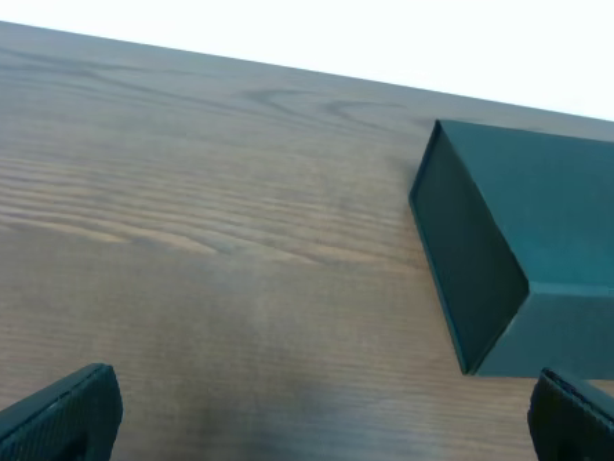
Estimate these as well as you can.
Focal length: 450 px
- The spot at pixel (229,200) to the spot at pixel (68,68), how far? (Unit: cm)
- Around 27 cm.
- So how far away from us is the spot at pixel (440,21) in this picture? (Unit: cm)
- Its depth is about 58 cm.
- What's the spatial distance between the spot at pixel (440,21) and the spot at pixel (272,378)? (Unit: cm)
- ~53 cm
- Can you tell how far the spot at pixel (229,200) is from the camera? (Unit: cm)
- 36 cm.
- Relative to the camera, is the spot at pixel (68,68) nearer than the spot at pixel (229,13)? Return a boolean.
- true
